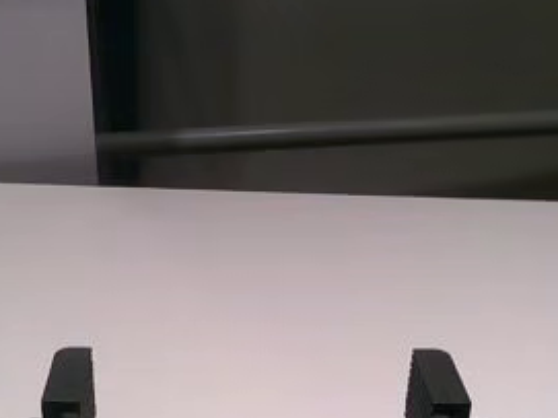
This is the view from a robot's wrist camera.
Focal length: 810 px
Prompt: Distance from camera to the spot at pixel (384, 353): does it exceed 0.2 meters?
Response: yes

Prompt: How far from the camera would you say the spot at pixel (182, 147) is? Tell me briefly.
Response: I'd say 0.794 meters.

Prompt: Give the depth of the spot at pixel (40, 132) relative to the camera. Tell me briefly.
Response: Estimated at 0.566 meters.

